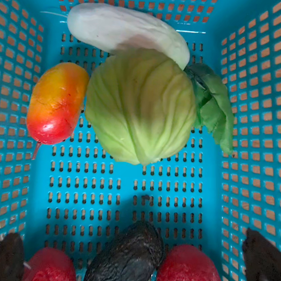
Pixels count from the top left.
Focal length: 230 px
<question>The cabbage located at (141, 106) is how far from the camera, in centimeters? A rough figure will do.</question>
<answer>17 cm</answer>
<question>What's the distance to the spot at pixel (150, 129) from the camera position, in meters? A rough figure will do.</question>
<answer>0.17 m</answer>
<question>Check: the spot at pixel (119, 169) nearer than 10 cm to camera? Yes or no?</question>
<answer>no</answer>
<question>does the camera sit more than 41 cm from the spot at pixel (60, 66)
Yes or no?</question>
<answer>no</answer>
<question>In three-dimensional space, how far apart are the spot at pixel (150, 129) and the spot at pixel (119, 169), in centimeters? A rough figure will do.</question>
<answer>10 cm</answer>
